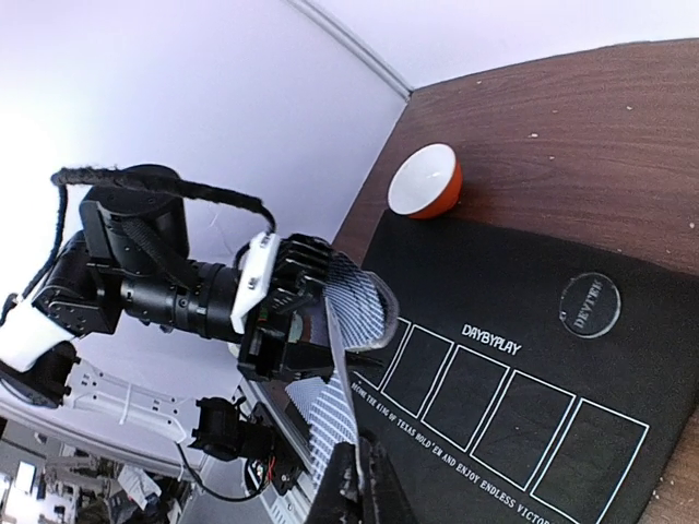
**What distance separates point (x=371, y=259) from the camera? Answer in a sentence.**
I'd estimate 22.7in.

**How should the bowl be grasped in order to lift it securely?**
Grip it gently by the rim

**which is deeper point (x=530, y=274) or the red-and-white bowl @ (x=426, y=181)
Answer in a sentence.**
The red-and-white bowl @ (x=426, y=181) is the more distant one.

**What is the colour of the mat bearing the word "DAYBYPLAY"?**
The mat is black.

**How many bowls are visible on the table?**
One bowl

